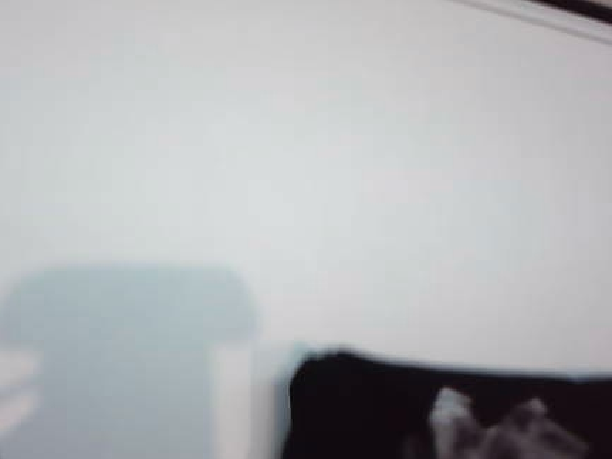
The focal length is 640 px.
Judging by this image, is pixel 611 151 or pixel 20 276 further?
pixel 611 151

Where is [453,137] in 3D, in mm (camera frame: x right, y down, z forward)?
(71, -45, 316)

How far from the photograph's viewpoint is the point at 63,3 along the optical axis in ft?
0.825

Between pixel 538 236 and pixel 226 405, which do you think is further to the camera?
pixel 538 236

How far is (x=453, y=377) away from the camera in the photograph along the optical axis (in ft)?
0.862

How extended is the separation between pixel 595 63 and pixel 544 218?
11.7cm

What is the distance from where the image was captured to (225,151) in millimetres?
261

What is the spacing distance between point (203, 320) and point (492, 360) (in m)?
0.127

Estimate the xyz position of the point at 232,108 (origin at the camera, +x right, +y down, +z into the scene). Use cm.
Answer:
(-3.1, -5.1, 26.9)

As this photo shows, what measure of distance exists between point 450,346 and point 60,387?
0.156 metres

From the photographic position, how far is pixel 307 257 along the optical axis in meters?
0.261

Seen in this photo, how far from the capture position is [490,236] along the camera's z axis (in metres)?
0.305

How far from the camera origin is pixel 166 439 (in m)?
0.217

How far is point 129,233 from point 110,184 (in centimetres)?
2.1

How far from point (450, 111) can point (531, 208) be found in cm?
6.1

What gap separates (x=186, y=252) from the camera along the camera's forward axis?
0.789ft

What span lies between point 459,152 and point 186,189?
138 mm

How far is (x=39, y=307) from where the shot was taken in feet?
0.696

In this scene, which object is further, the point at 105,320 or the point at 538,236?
the point at 538,236

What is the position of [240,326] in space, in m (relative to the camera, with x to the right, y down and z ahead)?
(-0.024, 0.036, 0.240)

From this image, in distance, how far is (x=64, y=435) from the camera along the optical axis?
0.671 ft
